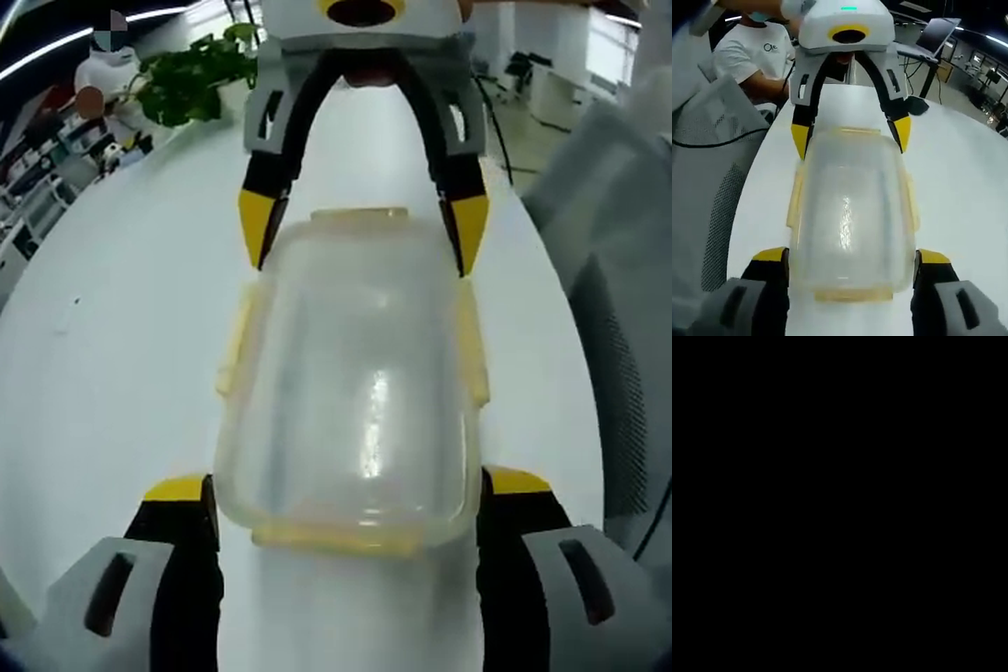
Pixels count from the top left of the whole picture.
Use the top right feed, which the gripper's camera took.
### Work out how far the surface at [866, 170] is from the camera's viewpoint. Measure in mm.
200 mm

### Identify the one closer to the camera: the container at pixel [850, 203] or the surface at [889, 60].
The surface at [889, 60]

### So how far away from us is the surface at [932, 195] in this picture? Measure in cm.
21 cm

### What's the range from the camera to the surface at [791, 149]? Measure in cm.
26 cm

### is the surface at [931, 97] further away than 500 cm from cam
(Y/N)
N

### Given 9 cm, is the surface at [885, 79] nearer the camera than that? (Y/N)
N

